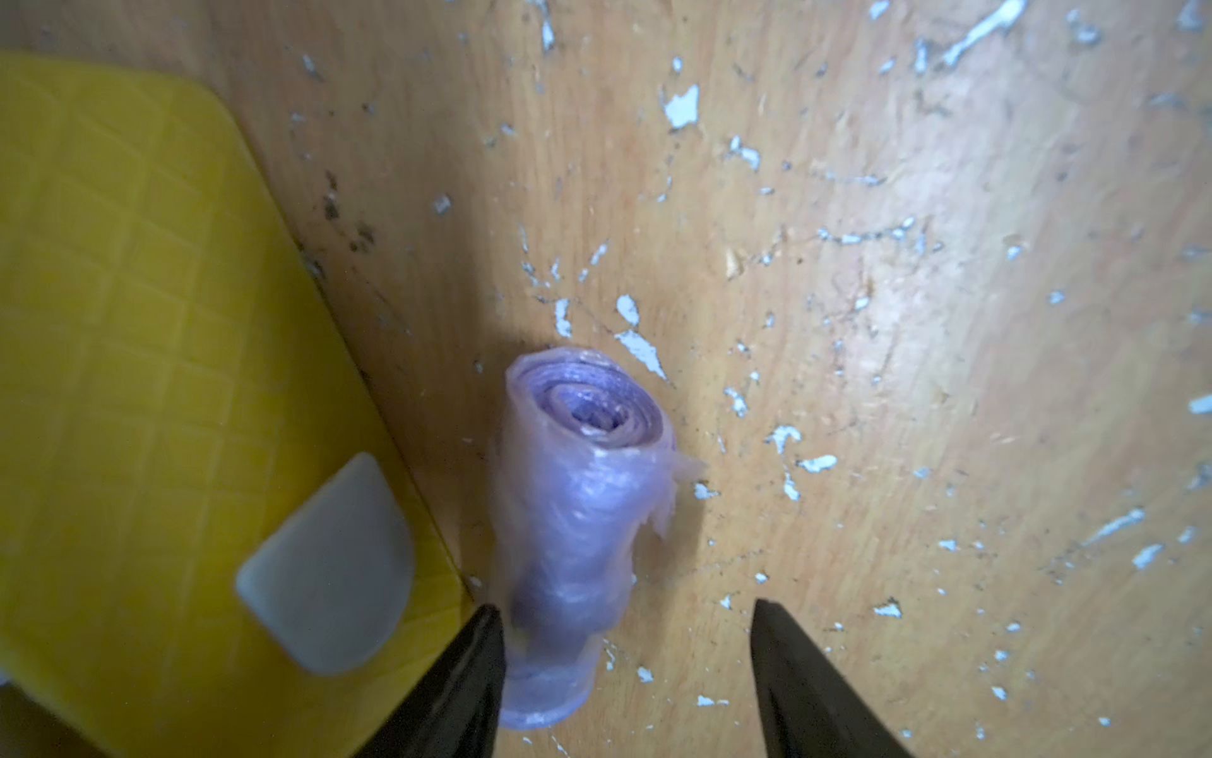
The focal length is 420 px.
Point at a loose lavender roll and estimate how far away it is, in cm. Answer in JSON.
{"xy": [577, 498], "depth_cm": 7.9}
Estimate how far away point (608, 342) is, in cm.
9.7
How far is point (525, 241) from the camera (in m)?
0.089
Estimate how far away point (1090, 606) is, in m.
0.118
